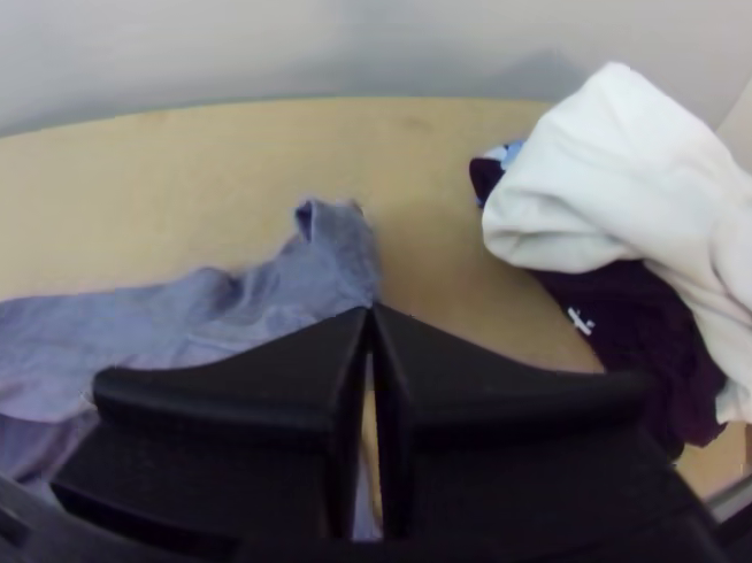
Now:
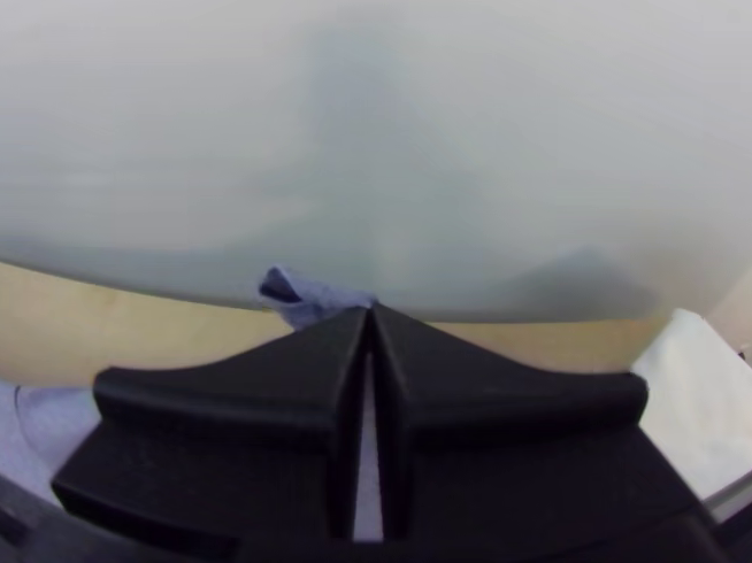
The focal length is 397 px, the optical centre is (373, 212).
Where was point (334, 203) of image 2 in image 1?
[336, 10]
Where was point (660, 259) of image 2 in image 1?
hidden
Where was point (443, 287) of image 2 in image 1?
[432, 83]
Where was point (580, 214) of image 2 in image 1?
[535, 15]
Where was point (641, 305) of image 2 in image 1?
hidden
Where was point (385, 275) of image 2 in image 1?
[383, 71]
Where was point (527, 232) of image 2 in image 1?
[492, 30]
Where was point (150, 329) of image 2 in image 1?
[197, 128]
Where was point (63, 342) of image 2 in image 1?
[124, 157]
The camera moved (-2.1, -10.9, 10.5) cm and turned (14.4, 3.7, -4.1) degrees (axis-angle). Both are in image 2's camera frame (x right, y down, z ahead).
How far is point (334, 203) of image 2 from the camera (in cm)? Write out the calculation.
In image 1: (336, 10)
Lens distortion: too large to triangulate
Depth by eye ~ 31.0 cm
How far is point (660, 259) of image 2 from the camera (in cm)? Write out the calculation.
In image 1: hidden, so can't triangulate
Depth by eye ~ 38.7 cm
